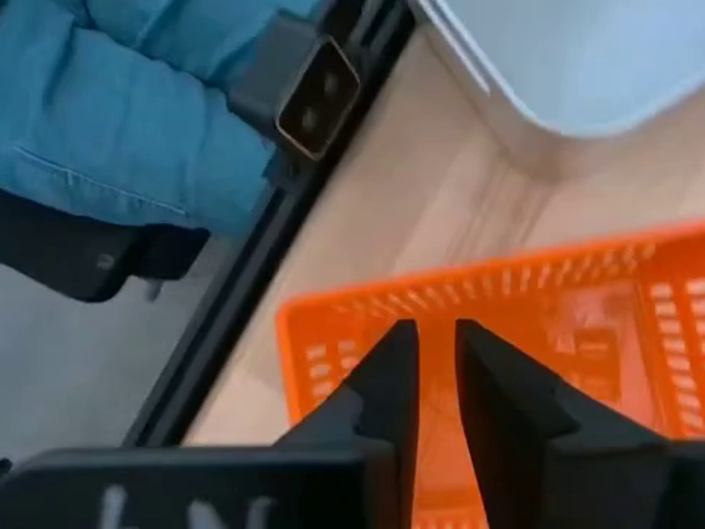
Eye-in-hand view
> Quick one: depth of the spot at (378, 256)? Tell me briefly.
It's about 0.192m away.
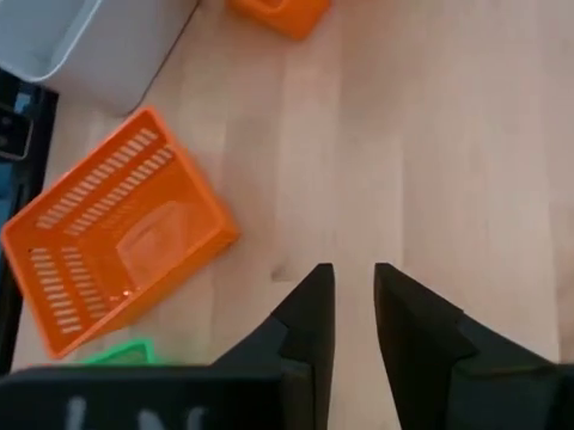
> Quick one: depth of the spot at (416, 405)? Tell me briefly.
It's about 0.069m away.
